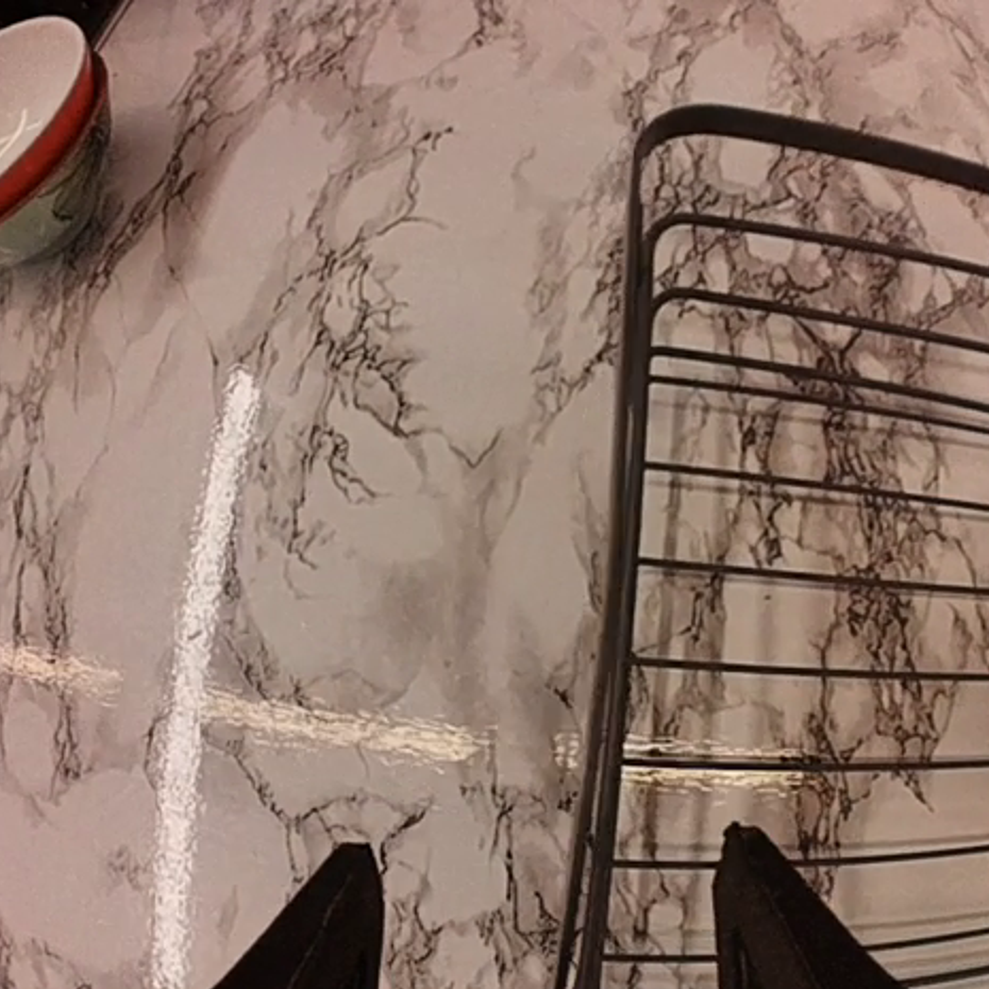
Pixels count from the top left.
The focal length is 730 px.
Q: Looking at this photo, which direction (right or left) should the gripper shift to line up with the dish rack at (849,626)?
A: Right.
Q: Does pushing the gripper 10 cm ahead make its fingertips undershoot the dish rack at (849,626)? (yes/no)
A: Yes.
